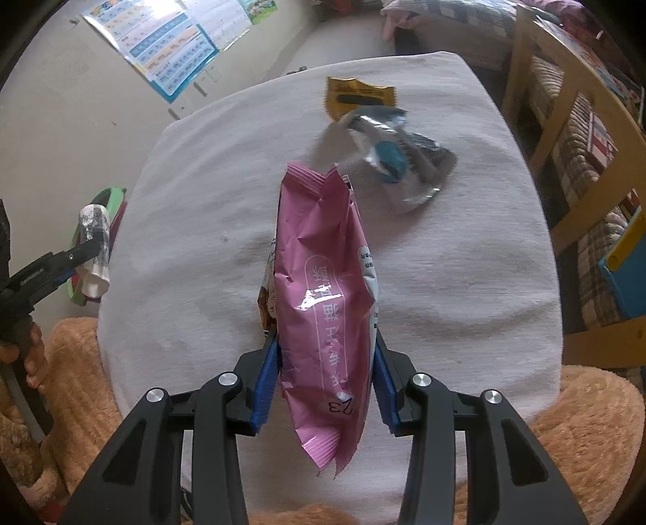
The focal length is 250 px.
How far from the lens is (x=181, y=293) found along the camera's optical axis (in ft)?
0.708

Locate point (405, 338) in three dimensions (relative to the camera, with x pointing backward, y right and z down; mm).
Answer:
(-148, 52, 41)

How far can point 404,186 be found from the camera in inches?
6.24

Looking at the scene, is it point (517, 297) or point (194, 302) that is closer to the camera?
point (517, 297)

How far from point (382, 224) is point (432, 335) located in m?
0.085

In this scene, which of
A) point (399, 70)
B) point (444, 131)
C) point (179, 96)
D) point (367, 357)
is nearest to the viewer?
point (367, 357)

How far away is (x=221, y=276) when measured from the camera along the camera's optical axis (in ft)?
0.673

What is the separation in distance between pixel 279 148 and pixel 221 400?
9.24 inches

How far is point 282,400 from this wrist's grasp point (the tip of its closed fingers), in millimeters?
68

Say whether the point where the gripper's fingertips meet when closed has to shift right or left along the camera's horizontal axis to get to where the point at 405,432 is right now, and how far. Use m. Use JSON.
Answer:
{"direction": "right", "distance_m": 0.026}

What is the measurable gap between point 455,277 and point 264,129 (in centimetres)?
25.1

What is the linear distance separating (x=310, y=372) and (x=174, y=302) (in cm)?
18.6

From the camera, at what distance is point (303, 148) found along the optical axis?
0.720 ft

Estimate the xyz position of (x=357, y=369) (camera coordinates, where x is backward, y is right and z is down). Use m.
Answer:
(-0.100, 0.015, 0.041)

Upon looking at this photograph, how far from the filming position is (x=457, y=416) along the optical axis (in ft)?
0.209

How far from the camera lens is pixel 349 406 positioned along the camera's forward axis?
101 mm

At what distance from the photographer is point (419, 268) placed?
15.8cm

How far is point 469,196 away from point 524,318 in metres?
0.098

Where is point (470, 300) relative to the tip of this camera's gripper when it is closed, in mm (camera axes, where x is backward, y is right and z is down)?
(-12, 95, -20)

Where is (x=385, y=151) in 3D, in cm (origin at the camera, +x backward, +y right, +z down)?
(-15.1, 4.2, -8.4)

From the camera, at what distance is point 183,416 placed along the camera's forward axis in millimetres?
63

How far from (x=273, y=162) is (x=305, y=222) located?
0.150 m

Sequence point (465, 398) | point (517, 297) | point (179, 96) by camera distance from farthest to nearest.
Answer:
point (179, 96)
point (517, 297)
point (465, 398)

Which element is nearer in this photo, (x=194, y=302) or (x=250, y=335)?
(x=250, y=335)

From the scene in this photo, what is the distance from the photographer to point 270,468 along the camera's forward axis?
0.475 ft

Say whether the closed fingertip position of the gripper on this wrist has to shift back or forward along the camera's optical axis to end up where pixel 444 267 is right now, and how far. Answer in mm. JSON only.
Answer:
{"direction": "forward", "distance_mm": 23}

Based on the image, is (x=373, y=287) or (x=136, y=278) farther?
(x=136, y=278)
